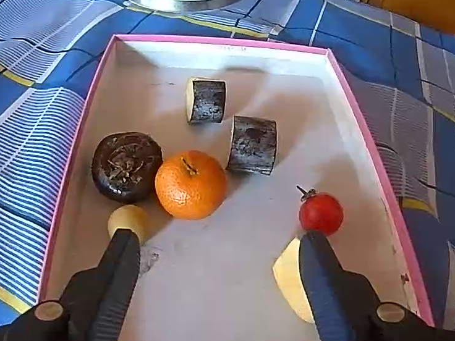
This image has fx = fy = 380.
Query: One statement says the pink-rimmed tray at column 365, row 143 is right of the image centre; another says it is left. Which should be accepted, the first or the second?
A. the second B. the first
Result: B
Query: Were the pink-rimmed tray at column 365, row 143 exchanged with an item placed at the very middle of the picture, in which direction, right or left, would the item be carried?
A. left B. right
Result: B
Query: If a scanner moves across this frame right to left, which of the pale wedge at column 289, row 285 or the orange at column 190, row 185 gets scanned earlier?
A. the orange B. the pale wedge
Result: B
